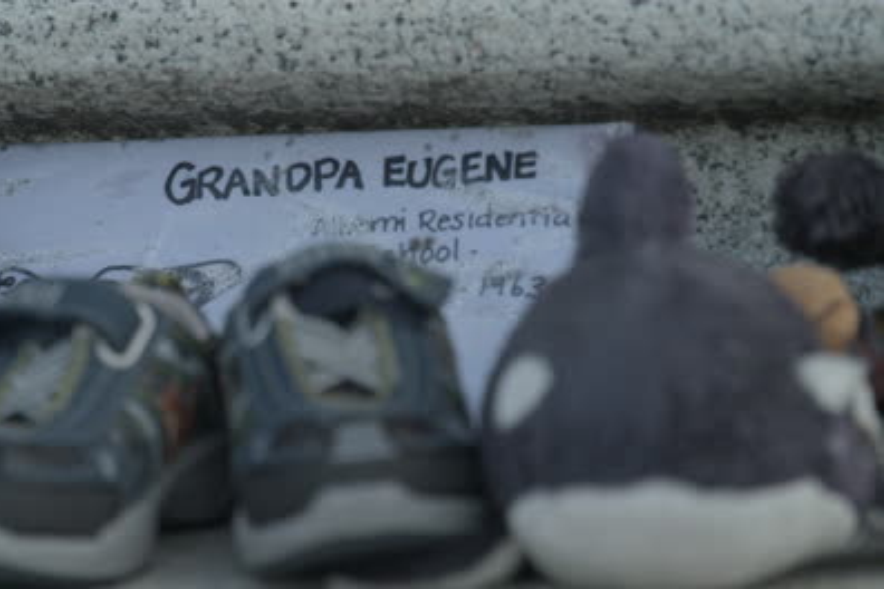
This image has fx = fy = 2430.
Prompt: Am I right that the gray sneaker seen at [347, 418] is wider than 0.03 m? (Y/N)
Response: Y

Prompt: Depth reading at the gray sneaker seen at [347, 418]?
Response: 0.672 m

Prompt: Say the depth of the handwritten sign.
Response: 0.938 m

